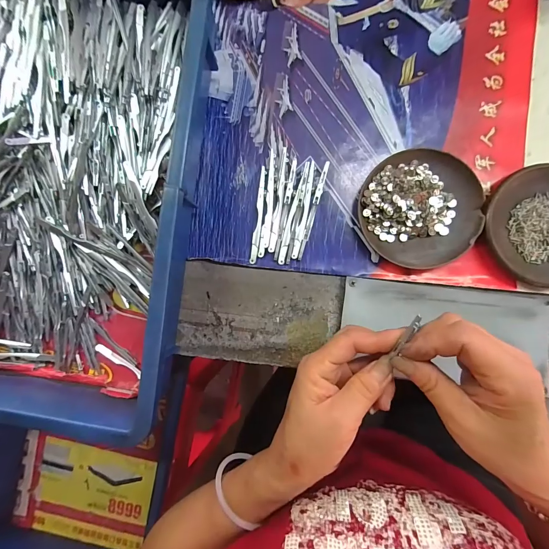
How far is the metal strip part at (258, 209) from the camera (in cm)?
31.3
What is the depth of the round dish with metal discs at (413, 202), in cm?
29.4
